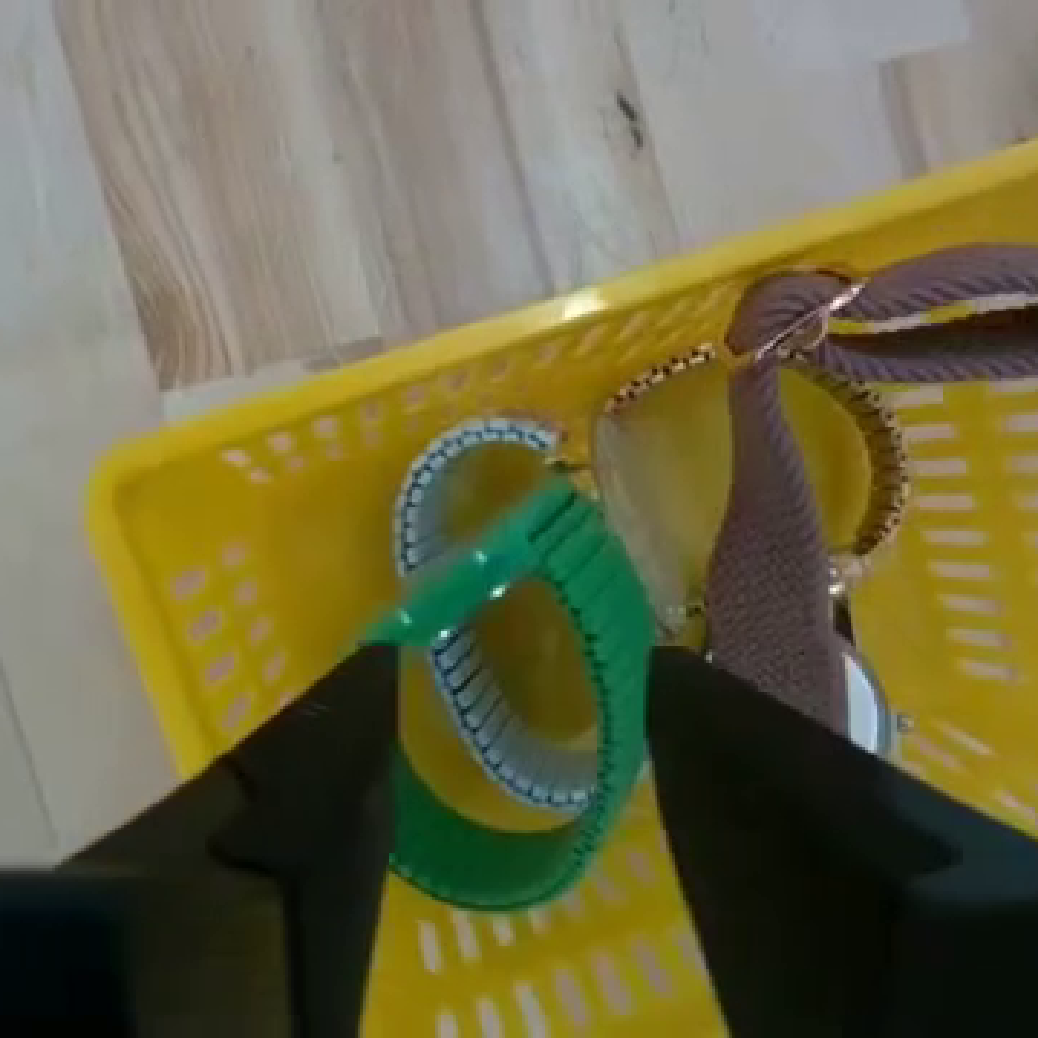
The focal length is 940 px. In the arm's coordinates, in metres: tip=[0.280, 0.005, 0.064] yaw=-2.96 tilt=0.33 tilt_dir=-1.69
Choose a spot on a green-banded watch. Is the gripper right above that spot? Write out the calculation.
Green-banded watch: pixel (523, 707)
Spot straight below the gripper: (462, 611)
Error right in the picture ≈ 0.013 m
Error up in the picture ≈ -0.020 m
Picture right, in the arm's axes = (cos(yaw), sin(yaw)) = (cos(-2.96), sin(-2.96)) = (-0.984, -0.181)
Picture up, in the arm's axes = (-sin(yaw), cos(yaw)) = (0.181, -0.984)
Move = error right × picture right + error up × picture up = 0.013 × (-0.984, -0.181) + (-0.020) × (0.181, -0.984) = (-0.016, 0.017) m
Target = tip + move = (0.280, 0.005) + (-0.016, 0.017) = (0.264, 0.022) m
Length of the move = √((-0.016)² + 0.017²) = 0.023 m
Lined up (within 0.02 m)? 0.023 ≥ 0.02, so no
